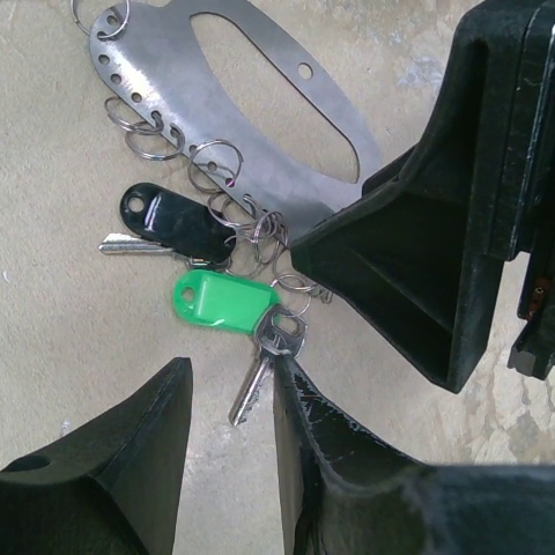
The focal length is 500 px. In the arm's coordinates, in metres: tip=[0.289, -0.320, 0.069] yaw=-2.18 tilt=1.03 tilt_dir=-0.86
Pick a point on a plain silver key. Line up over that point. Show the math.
Plain silver key: pixel (278, 341)
Going straight down, the gripper lands at: (186, 363)
Error right in the image ~ 0.041 m
Error up in the image ~ 0.010 m
Image right, in the arm's axes = (cos(yaw), sin(yaw)) = (cos(-2.18), sin(-2.18)) = (-0.572, -0.820)
Image up, in the arm's axes = (-sin(yaw), cos(yaw)) = (0.820, -0.572)
Move = error right * image right + error up * image up = 0.041 * (-0.572, -0.820) + 0.010 * (0.820, -0.572) = (-0.015, -0.039) m
Goal = tip + move = (0.289, -0.320) + (-0.015, -0.039) = (0.274, -0.359) m
Length of the move = sqrt((-0.015)**2 + (-0.039)**2) = 0.042 m
Lined up before moving (within 0.02 m)? 0.042 >= 0.02, so no
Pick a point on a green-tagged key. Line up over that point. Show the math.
Green-tagged key: pixel (222, 301)
Going straight down, the gripper lands at: (186, 363)
Error right in the image ~ 0.012 m
Error up in the image ~ 0.026 m
Image right, in the arm's axes = (cos(yaw), sin(yaw)) = (cos(-2.18), sin(-2.18)) = (-0.572, -0.820)
Image up, in the arm's axes = (-sin(yaw), cos(yaw)) = (0.820, -0.572)
Move = error right * image right + error up * image up = 0.012 * (-0.572, -0.820) + 0.026 * (0.820, -0.572) = (0.014, -0.025) m
Goal = tip + move = (0.289, -0.320) + (0.014, -0.025) = (0.303, -0.345) m
Length of the move = sqrt(0.014**2 + (-0.025)**2) = 0.029 m
Lined up before moving (within 0.02 m)? 0.029 >= 0.02, so no
